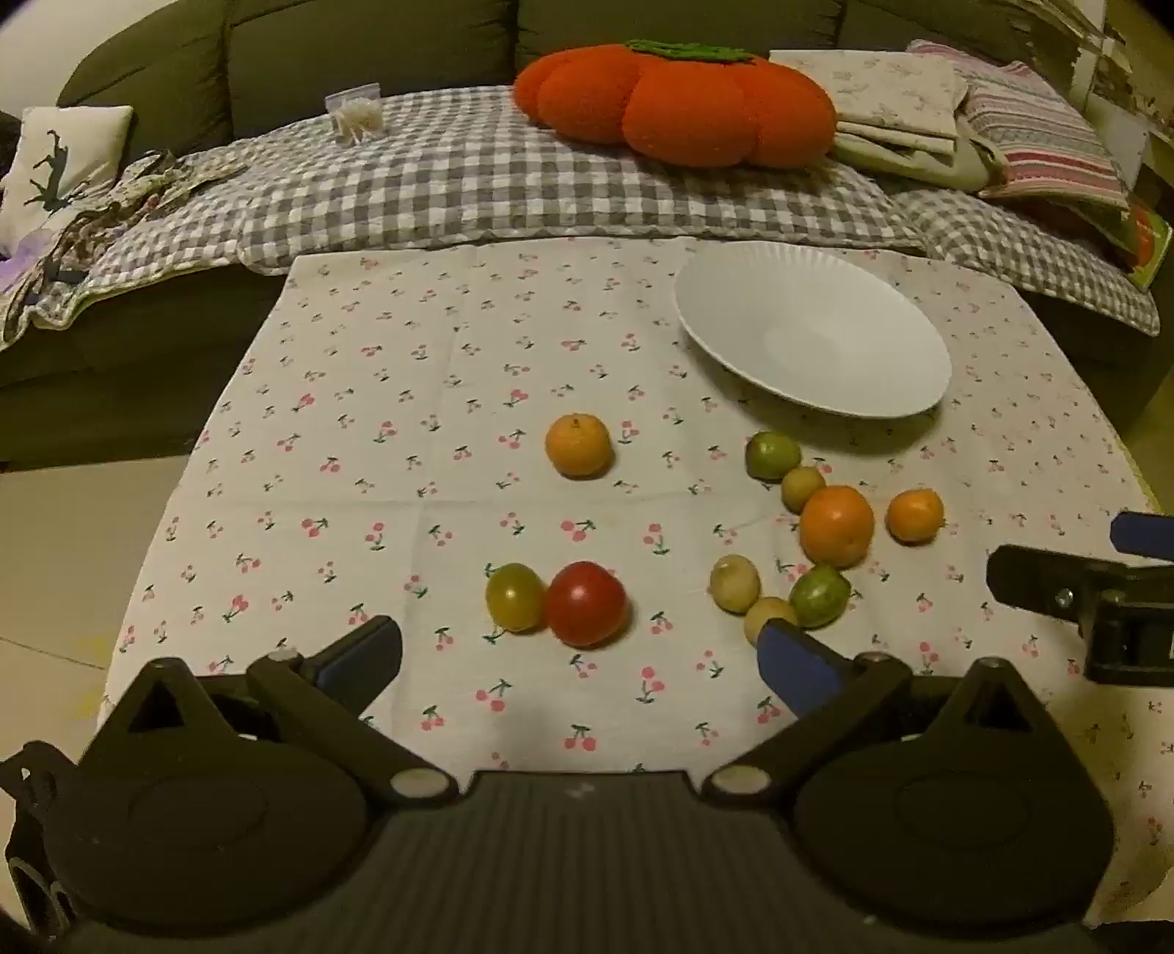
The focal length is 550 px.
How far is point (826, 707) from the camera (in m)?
0.076
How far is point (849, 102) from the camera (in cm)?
54.8
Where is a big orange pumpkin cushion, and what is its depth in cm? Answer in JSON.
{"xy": [703, 107], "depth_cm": 40.5}
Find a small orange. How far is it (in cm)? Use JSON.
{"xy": [837, 521], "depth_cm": 25.5}
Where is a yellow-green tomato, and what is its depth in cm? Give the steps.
Pixel: (515, 591)
Opposite edges: (511, 631), (517, 564)
Apparent size = √((517 − 511)² + (631 − 564)²) = 67 px
Actual size ≈ 3.2 cm
Depth = focal length × actual size ÷ apparent size = 550 × 3.2 ÷ 67 = 26.3 cm
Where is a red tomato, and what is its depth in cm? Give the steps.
Pixel: (585, 597)
Opposite edges: (555, 634), (614, 576)
Apparent size = √((614 − 555)² + (634 − 576)²) = 83 px
Actual size ≈ 3.7 cm
Depth = focal length × actual size ÷ apparent size = 550 × 3.7 ÷ 83 = 24.5 cm
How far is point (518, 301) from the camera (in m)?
0.419
